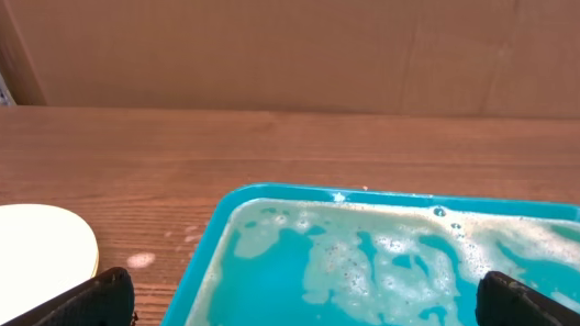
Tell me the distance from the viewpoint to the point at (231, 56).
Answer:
About 58.8cm from the camera.
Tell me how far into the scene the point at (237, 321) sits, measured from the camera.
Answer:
26.9cm or so.
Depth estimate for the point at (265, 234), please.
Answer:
Looks like 34.8cm.
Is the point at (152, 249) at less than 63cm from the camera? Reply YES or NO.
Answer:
YES
